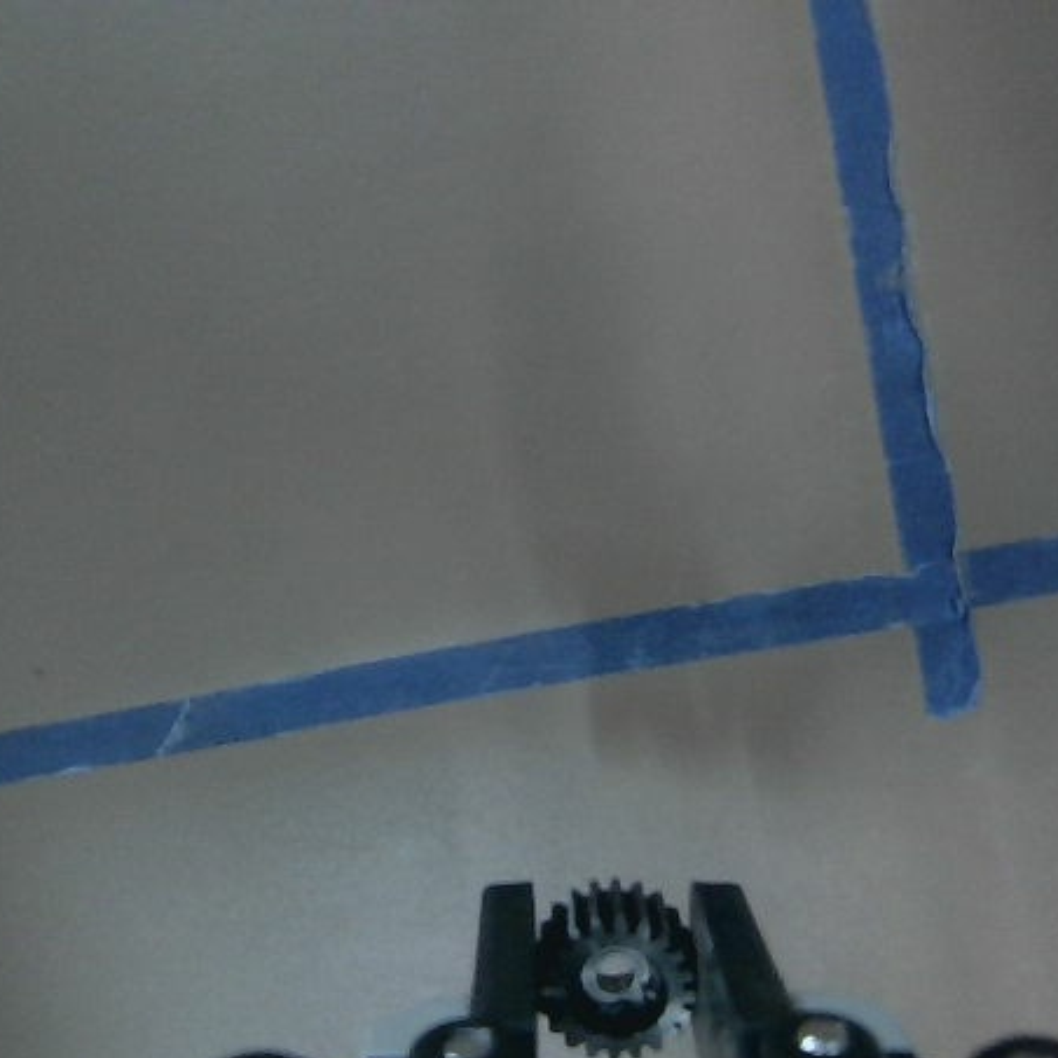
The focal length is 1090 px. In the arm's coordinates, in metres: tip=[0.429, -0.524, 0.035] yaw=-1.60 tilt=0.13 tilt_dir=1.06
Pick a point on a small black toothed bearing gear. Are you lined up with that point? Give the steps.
Small black toothed bearing gear: pixel (614, 986)
Going straight down, the gripper lands at: (611, 953)
Offset right in the picture ~ 0.002 m
Offset up in the picture ~ 0.004 m
Picture right, in the arm's axes = (cos(yaw), sin(yaw)) = (cos(-1.60), sin(-1.60)) = (-0.029, -1.000)
Picture up, in the arm's axes = (-sin(yaw), cos(yaw)) = (1.000, -0.029)
Move = offset right * picture right + offset up * picture up = 0.002 * (-0.029, -1.000) + 0.004 * (1.000, -0.029) = (0.004, -0.002) m
Goal = tip + move = (0.429, -0.524) + (0.004, -0.002) = (0.433, -0.526) m
Distance to move = sqrt(0.004**2 + (-0.002)**2) = 0.004 m
Lined up (within 0.02 m)? 0.004 < 0.02, so yes
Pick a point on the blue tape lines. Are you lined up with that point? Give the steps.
Blue tape lines: pixel (935, 614)
Going straight down, the gripper lands at: (611, 953)
Offset right in the picture ~ 0.055 m
Offset up in the picture ~ 0.046 m
Picture right, in the arm's axes = (cos(yaw), sin(yaw)) = (cos(-1.60), sin(-1.60)) = (-0.029, -1.000)
Picture up, in the arm's axes = (-sin(yaw), cos(yaw)) = (1.000, -0.029)
Move = offset right * picture right + offset up * picture up = 0.055 * (-0.029, -1.000) + 0.046 * (1.000, -0.029) = (0.044, -0.056) m
Goal = tip + move = (0.429, -0.524) + (0.044, -0.056) = (0.473, -0.580) m
Distance to move = sqrt(0.044**2 + (-0.056)**2) = 0.071 m
Lined up (within 0.02 m)? 0.071 >= 0.02, so no
